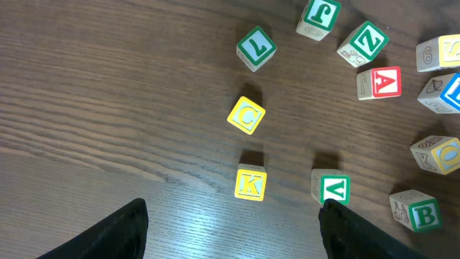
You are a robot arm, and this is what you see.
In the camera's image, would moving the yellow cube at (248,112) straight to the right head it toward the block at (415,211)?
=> yes
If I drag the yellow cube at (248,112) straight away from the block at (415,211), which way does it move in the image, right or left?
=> left
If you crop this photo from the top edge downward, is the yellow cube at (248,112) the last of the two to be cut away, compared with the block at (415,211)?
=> no
